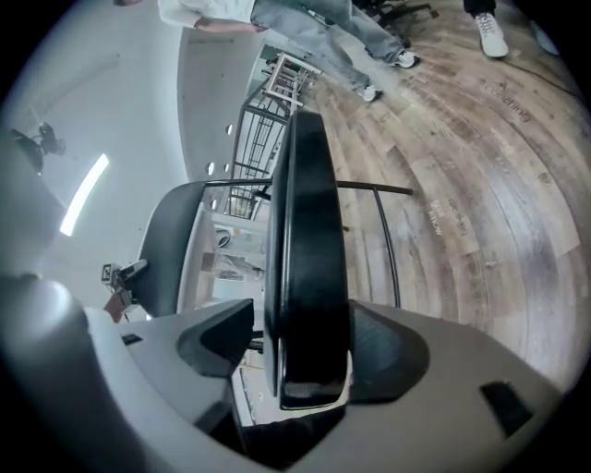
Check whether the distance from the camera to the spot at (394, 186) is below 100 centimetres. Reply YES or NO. YES
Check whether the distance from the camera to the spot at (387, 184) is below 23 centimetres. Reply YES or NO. NO
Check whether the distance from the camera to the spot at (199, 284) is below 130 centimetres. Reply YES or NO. YES
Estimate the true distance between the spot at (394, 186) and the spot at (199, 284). Just about 102.5 centimetres.
